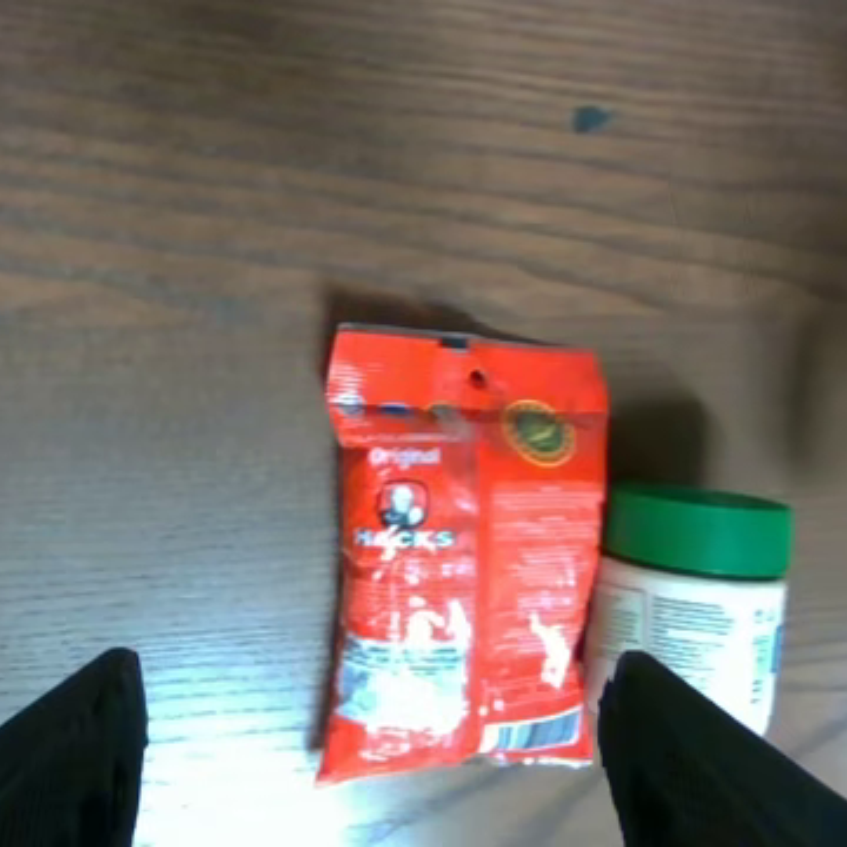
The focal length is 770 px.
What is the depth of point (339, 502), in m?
0.284
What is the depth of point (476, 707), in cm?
26.8
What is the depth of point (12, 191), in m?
0.249
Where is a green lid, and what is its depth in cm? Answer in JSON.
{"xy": [688, 530], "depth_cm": 25.7}
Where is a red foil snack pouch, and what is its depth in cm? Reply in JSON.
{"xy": [469, 415], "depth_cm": 26.8}
